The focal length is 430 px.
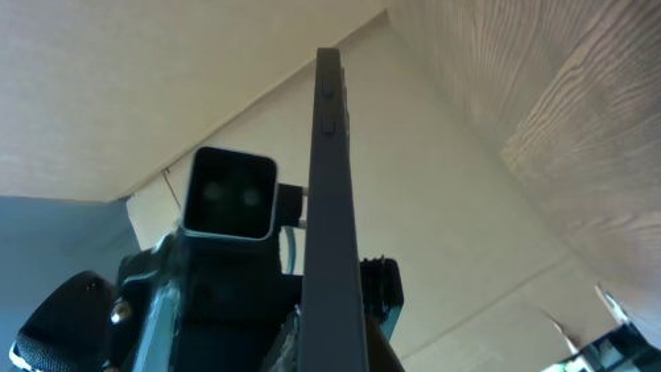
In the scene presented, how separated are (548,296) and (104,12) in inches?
34.14

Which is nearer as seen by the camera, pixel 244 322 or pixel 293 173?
pixel 244 322

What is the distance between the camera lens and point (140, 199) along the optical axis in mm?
1168

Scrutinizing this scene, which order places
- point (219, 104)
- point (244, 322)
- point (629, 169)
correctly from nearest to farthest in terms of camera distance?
point (244, 322)
point (629, 169)
point (219, 104)

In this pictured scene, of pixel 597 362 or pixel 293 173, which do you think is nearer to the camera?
pixel 293 173

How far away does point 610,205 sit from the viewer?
49.5 cm

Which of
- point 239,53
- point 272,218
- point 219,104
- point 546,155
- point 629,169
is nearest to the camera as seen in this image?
point 272,218

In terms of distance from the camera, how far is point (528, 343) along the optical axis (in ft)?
2.628

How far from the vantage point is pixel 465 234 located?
0.866 metres

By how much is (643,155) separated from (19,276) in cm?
366.0

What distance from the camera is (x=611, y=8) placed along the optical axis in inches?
10.91

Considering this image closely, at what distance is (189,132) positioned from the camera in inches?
36.69

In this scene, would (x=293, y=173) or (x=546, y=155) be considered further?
(x=293, y=173)

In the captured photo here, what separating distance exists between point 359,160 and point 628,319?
59.1 centimetres

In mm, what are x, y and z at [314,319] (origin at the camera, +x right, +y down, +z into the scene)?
(-2, 20, 65)

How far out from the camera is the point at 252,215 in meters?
0.202

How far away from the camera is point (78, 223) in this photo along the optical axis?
3.539 metres

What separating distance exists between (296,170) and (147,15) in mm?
478

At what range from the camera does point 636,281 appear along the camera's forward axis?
22.97 inches

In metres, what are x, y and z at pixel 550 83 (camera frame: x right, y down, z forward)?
(0.226, -0.105, 0.427)

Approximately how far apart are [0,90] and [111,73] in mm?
138

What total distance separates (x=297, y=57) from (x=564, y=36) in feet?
2.003

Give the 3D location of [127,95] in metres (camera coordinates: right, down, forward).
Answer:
(-0.337, -0.151, 0.719)
